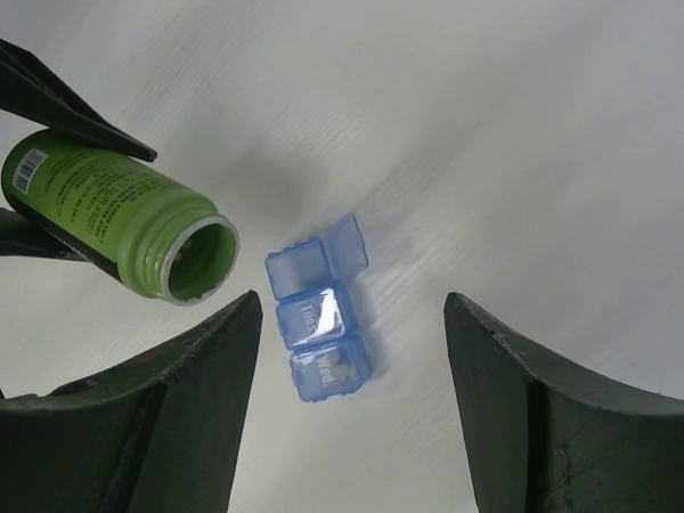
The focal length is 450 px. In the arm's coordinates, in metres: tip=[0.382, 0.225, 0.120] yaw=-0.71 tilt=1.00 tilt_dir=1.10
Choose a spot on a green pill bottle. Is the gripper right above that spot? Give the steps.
Green pill bottle: at (155, 234)
Where the gripper would land: (420, 295)
Gap right in the picture ≈ -0.077 m
Gap up in the picture ≈ 0.025 m
Picture right, in the arm's axes = (cos(yaw), sin(yaw)) = (cos(-0.71), sin(-0.71)) = (0.758, -0.652)
Picture up, in the arm's axes = (-sin(yaw), cos(yaw)) = (0.652, 0.758)
Move = gap right · picture right + gap up · picture up = -0.077 · (0.758, -0.652) + 0.025 · (0.652, 0.758) = (-0.042, 0.069) m
New position = tip + move = (0.382, 0.225) + (-0.042, 0.069) = (0.340, 0.294) m
Distance to move = √((-0.042)² + 0.069²) = 0.081 m
Lined up (within 0.02 m)? 0.081 ≥ 0.02, so no
